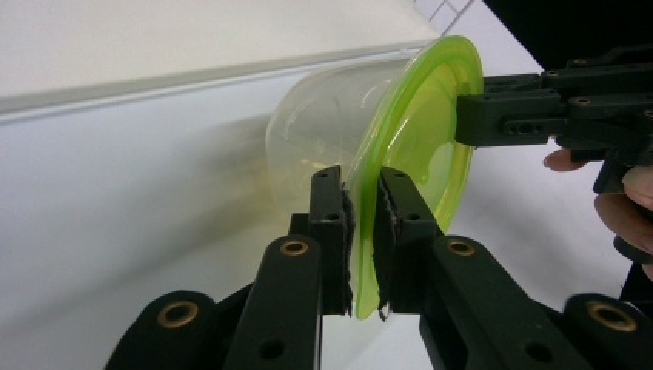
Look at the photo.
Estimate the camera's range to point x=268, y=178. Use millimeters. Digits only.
181
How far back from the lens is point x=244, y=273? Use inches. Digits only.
6.0
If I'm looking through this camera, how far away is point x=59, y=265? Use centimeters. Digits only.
12.4
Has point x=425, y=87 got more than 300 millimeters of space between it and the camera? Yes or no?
No
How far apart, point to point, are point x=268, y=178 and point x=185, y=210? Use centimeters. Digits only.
4.6
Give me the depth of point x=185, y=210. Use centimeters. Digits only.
15.4
